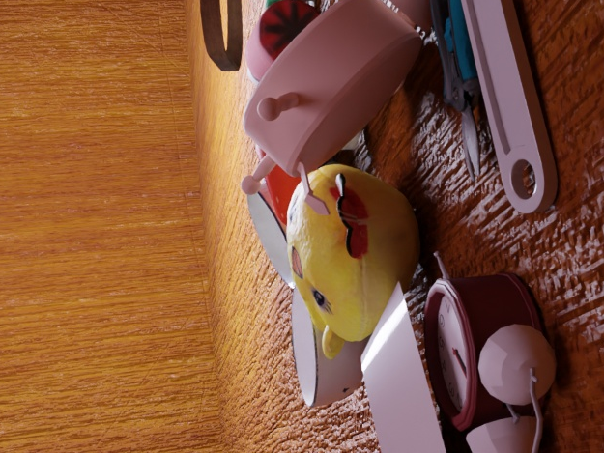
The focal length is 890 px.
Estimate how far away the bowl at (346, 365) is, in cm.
82.6
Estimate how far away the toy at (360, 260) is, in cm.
69.2
